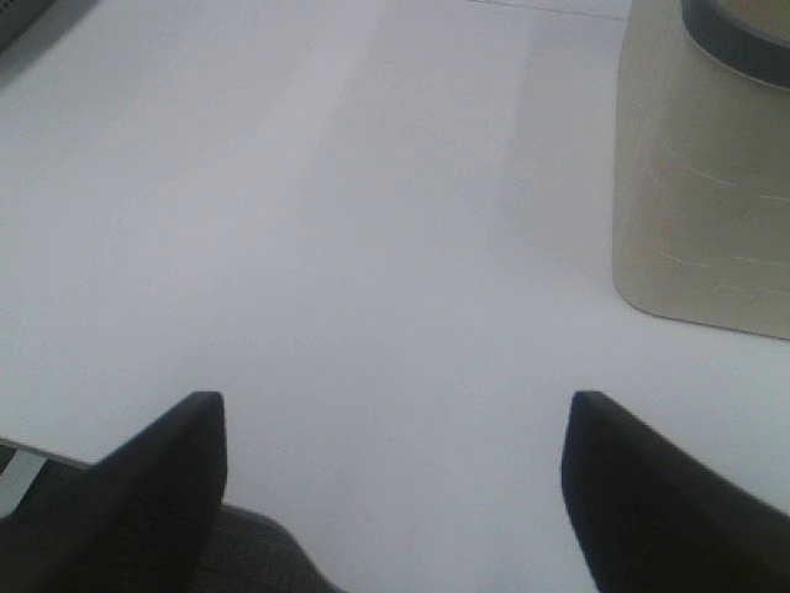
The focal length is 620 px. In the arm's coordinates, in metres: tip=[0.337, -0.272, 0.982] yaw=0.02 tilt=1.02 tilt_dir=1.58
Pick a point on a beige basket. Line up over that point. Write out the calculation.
Beige basket: pixel (704, 185)
Spot straight below the gripper: below the picture
Gap right in the picture ≈ 0.164 m
Gap up in the picture ≈ 0.180 m
Picture right, in the arm's axes = (cos(yaw), sin(yaw)) = (cos(0.02), sin(0.02)) = (1.000, 0.020)
Picture up, in the arm's axes = (-sin(yaw), cos(yaw)) = (-0.020, 1.000)
Move = gap right × picture right + gap up × picture up = 0.164 × (1.000, 0.020) + 0.180 × (-0.020, 1.000) = (0.160, 0.183) m
Goal = tip + move = (0.337, -0.272) + (0.160, 0.183) = (0.497, -0.089) m
Distance to move = √(0.160² + 0.183²) = 0.243 m
Lined up already (within 0.02 m)? 0.243 ≥ 0.02, so no
